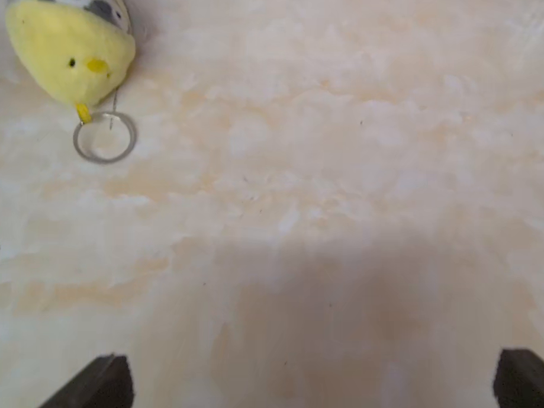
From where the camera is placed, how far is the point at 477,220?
0.222m

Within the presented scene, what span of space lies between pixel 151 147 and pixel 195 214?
5.0cm

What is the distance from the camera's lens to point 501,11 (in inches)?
12.78

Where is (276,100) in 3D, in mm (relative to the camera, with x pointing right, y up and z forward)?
(4, 64, 257)

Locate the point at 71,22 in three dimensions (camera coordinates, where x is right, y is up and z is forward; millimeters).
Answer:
(-103, 89, 209)

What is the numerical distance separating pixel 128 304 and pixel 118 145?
87mm

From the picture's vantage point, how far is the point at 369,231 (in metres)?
0.216

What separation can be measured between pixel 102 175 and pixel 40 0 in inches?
3.56

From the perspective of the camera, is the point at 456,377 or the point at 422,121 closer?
the point at 456,377

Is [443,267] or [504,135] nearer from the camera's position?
[443,267]

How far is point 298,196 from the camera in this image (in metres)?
0.225

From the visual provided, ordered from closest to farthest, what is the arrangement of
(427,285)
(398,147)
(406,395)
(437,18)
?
(406,395)
(427,285)
(398,147)
(437,18)

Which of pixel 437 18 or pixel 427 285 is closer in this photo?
pixel 427 285

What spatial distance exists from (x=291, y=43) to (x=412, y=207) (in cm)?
14.4

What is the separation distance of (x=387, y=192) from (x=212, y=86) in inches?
5.06

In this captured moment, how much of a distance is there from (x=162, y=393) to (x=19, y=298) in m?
0.076

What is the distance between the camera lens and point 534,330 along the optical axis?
193 mm

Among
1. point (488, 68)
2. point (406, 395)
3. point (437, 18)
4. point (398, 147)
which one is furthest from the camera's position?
point (437, 18)

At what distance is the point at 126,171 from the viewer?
22.7 cm

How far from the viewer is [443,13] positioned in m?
0.319

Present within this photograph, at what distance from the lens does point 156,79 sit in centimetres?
25.9

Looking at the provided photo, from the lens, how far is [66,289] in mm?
195

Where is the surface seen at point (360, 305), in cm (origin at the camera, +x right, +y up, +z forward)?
(4.4, -4.5, 19.8)
